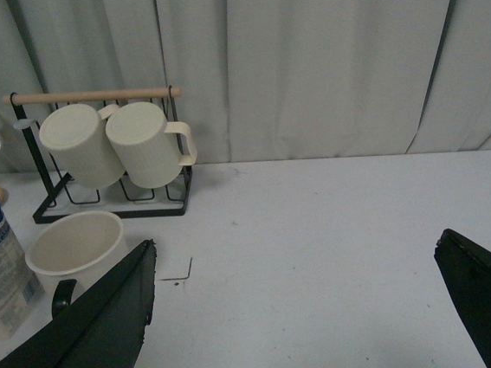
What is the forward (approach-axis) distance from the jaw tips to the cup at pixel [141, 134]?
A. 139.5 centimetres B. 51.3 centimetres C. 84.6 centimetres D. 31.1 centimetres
D
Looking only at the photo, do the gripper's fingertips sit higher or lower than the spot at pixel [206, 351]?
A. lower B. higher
B
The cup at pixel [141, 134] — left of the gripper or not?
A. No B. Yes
B
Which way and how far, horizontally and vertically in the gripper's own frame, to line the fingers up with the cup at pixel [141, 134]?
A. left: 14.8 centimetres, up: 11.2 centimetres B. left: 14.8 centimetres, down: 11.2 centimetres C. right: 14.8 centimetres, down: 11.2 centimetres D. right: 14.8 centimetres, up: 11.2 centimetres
B
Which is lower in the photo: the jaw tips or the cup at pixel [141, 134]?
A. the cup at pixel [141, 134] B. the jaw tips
B
